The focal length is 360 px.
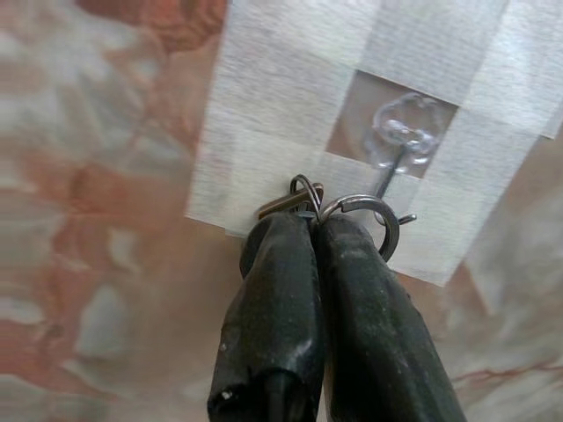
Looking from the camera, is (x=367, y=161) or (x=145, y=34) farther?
(x=367, y=161)

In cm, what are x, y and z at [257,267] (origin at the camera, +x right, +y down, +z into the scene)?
(-0.5, 1.4, 7.7)

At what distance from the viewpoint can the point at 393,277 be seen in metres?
0.073

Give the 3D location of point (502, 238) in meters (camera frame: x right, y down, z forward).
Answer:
(0.086, 0.013, 0.134)

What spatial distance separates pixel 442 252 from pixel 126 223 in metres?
0.114

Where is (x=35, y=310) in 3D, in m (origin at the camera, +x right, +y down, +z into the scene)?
(-0.087, 0.038, 0.126)

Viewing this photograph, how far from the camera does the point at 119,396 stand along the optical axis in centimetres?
15.2

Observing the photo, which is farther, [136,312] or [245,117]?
[136,312]

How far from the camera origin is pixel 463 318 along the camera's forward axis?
0.512 ft

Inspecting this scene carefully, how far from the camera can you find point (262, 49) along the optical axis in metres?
0.094

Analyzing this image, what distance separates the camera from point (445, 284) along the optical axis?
0.467 feet

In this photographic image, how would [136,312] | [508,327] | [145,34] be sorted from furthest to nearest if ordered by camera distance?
[508,327]
[136,312]
[145,34]

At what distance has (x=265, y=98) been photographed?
100mm

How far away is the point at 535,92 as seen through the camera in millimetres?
106

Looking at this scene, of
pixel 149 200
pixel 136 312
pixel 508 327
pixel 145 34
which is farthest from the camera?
pixel 508 327

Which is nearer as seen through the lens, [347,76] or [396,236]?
[347,76]

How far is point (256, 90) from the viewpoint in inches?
3.89

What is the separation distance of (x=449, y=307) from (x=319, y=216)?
83 millimetres

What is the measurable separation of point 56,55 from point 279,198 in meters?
0.072

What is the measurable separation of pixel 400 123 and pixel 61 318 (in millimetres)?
136

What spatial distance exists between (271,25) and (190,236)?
0.226ft

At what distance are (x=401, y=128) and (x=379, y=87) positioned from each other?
15 millimetres

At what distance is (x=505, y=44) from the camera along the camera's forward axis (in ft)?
0.324
